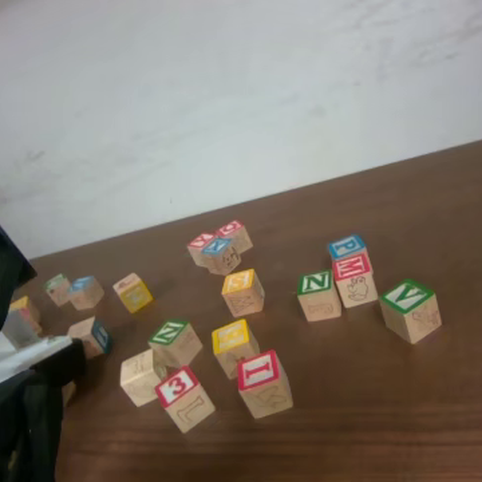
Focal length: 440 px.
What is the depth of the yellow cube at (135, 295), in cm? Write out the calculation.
Physical span ≈ 3.9 cm
Edges: (124, 279), (143, 307)
Span in pixels = √((143 − 124)² + (307 − 279)²) = 34 px
Distance = focal length × physical span ÷ span in pixels = 440 × 3.9 ÷ 34 = 50.5 cm
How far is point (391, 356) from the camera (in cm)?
31.4
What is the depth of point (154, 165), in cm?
66.6
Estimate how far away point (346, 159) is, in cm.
60.6
